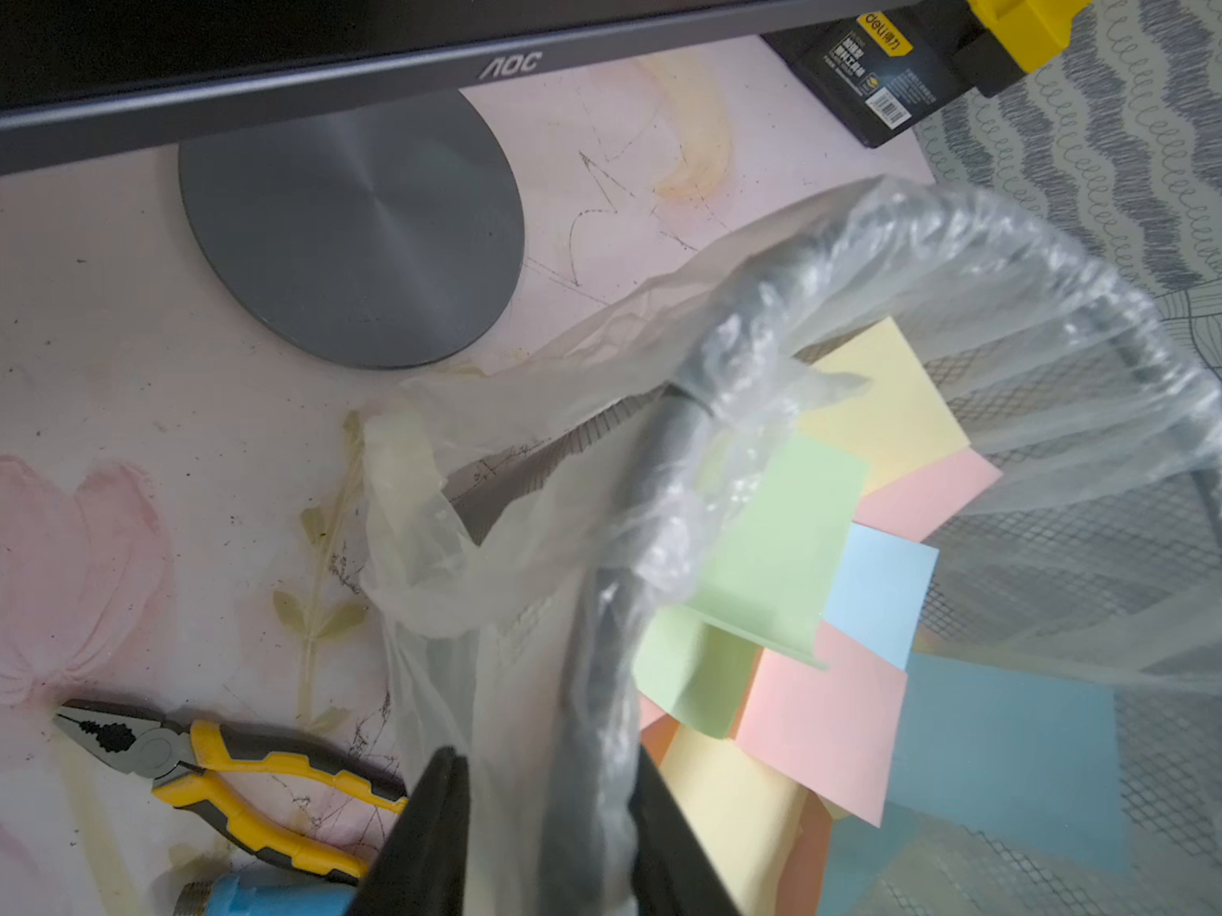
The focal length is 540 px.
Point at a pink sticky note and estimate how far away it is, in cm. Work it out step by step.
Pixel: (818, 717)
Edges: (796, 781), (871, 651)
Size in pixels = sqrt((871 - 796)^2 + (781 - 651)^2) = 150 px
Physical size: about 5.2 cm
Depth = focal length * physical size / size in pixels = 540 * 5.2 / 150 = 18.7 cm
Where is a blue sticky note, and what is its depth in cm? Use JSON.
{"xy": [1006, 760], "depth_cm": 19.1}
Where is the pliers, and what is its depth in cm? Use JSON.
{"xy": [149, 747], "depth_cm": 24.7}
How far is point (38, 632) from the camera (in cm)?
24.7
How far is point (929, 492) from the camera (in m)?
0.193
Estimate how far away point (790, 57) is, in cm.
51.4
